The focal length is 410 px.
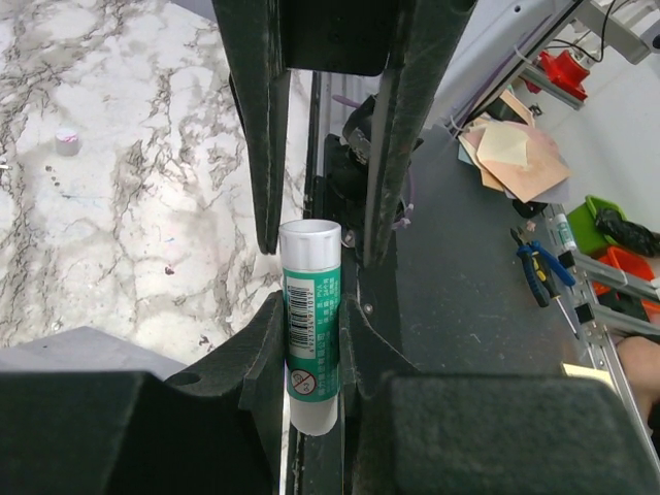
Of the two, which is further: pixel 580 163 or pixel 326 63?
pixel 580 163

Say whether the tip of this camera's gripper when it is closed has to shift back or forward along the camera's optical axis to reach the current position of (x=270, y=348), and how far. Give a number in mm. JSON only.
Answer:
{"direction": "back", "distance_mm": 54}

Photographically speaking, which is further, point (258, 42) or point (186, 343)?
point (186, 343)

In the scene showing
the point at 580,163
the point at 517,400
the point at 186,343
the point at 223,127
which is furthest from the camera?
the point at 580,163

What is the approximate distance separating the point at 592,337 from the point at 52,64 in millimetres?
886

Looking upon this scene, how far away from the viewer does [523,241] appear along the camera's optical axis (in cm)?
71.7

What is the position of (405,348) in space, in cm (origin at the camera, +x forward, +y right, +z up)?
(49.4, 8.8, -11.7)

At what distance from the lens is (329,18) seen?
0.138 meters

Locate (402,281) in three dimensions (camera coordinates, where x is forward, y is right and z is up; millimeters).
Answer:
(547, 94, -38)

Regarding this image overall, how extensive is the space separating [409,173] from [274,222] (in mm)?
580

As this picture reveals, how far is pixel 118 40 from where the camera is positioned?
1.723ft

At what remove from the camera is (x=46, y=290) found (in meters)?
0.345

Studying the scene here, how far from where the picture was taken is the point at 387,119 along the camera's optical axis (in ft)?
0.371

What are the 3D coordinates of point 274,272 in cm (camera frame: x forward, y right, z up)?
(46.3, -6.7, -2.3)

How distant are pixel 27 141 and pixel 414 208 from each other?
495 millimetres

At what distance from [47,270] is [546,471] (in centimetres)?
42.0

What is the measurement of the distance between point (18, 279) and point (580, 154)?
2761 mm

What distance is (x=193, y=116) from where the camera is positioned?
0.522m

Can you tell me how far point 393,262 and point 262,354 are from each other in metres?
0.476

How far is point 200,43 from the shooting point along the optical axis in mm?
599

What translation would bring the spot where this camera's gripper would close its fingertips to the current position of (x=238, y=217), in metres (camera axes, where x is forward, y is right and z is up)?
(0.328, -0.105, 0.061)

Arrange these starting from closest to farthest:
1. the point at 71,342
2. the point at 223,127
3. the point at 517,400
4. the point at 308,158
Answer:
1. the point at 517,400
2. the point at 71,342
3. the point at 223,127
4. the point at 308,158

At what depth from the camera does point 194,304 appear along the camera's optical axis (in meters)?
0.400

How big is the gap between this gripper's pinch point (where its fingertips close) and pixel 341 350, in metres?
0.058

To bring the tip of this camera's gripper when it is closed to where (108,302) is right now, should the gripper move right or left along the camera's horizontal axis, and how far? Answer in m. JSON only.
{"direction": "left", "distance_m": 0.197}

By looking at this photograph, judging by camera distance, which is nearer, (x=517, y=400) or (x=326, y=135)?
(x=517, y=400)

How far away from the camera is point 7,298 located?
32.9 cm
